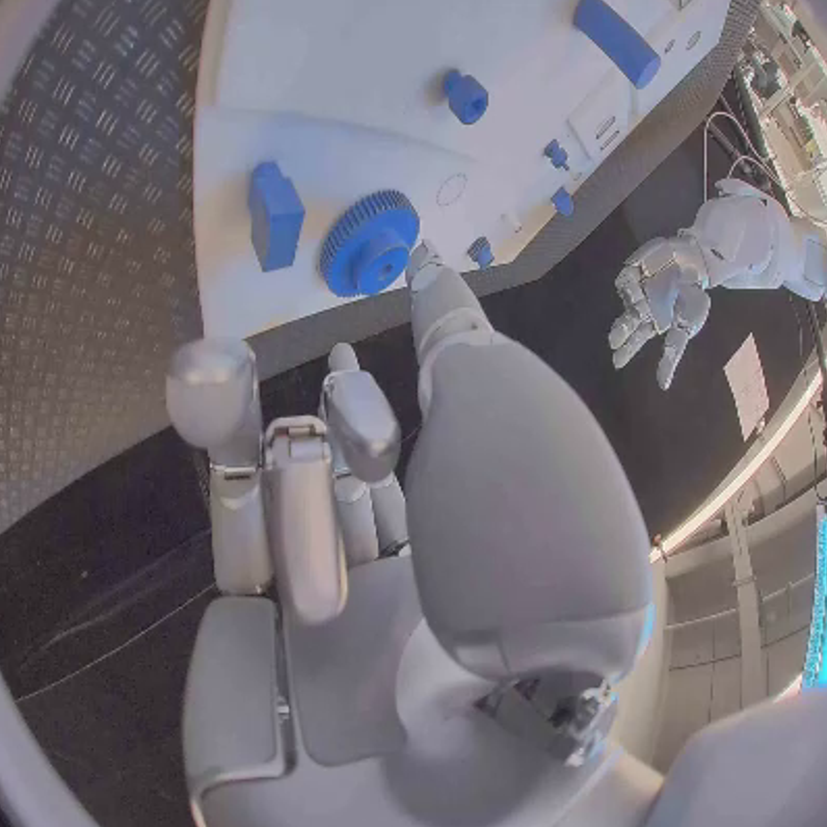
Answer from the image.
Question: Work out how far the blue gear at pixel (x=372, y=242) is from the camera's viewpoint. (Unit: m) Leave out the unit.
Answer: 0.131

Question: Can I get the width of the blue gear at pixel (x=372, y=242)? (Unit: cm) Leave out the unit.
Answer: 5.4

